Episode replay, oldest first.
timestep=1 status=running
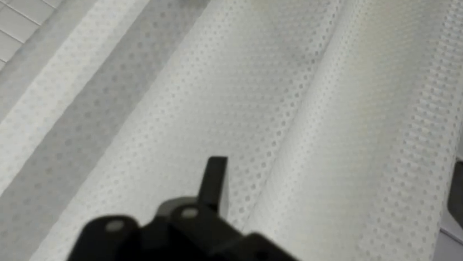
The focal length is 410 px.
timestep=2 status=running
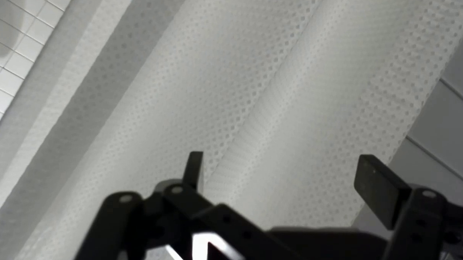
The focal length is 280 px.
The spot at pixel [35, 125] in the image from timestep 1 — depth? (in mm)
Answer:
244 millimetres
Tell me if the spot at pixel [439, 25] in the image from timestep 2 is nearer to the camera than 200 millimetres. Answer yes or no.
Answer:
no
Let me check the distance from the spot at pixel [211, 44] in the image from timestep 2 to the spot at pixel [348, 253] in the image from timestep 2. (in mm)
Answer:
255 millimetres
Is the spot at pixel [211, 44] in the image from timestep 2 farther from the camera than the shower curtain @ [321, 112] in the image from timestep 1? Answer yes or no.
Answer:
no
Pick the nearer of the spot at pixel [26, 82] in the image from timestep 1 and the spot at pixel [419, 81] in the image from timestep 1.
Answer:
the spot at pixel [26, 82] in the image from timestep 1
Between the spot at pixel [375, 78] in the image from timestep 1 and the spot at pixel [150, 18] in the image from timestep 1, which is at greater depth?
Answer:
the spot at pixel [375, 78] in the image from timestep 1
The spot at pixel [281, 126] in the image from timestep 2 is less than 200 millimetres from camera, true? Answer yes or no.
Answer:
no
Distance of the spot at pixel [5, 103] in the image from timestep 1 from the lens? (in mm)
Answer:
252 millimetres
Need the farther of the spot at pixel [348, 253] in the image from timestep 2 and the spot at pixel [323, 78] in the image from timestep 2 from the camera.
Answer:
the spot at pixel [323, 78] in the image from timestep 2
